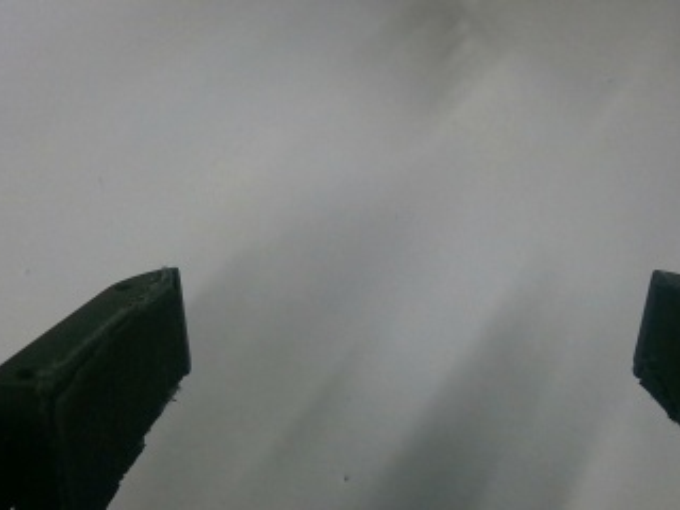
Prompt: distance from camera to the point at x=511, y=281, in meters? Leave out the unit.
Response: 0.151

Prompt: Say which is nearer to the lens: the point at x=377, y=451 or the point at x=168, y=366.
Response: point at x=168, y=366

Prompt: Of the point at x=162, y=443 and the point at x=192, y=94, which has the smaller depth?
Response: point at x=162, y=443

